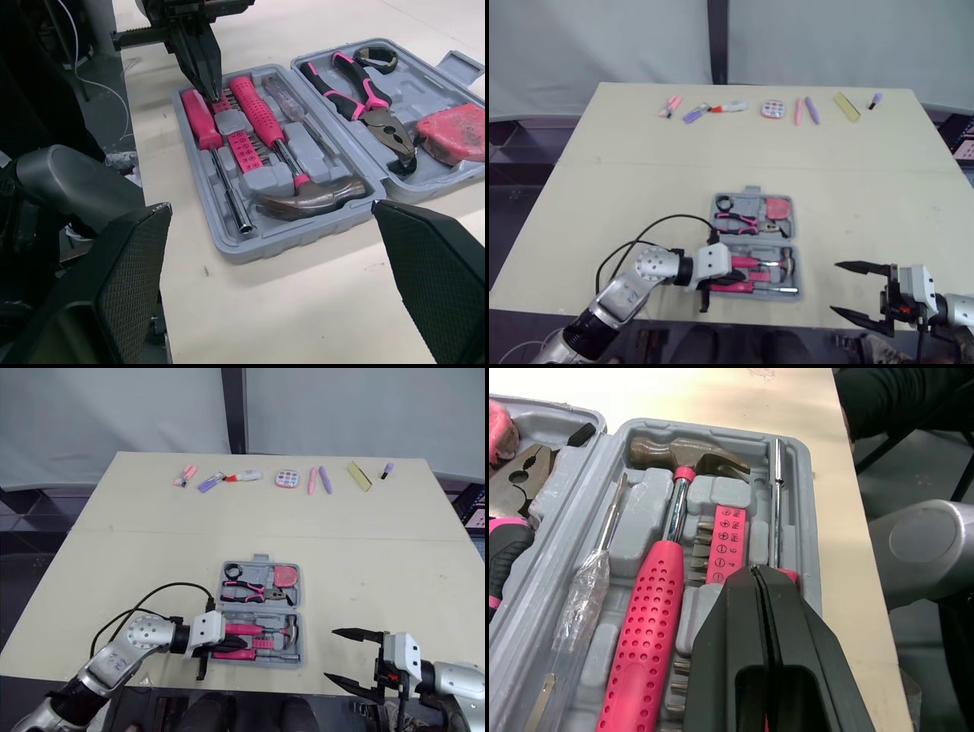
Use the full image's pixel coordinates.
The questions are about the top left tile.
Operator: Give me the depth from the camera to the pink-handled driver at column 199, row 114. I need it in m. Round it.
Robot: ~0.27 metres.
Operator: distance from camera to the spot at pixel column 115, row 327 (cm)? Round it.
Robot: ~6 centimetres.
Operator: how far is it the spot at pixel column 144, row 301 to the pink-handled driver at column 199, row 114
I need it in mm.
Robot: ~216 millimetres.
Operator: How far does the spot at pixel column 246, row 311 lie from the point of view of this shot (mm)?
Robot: ~172 millimetres.
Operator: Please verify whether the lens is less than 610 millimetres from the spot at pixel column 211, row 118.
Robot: Yes.
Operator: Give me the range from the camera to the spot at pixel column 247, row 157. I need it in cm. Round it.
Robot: ~23 centimetres.
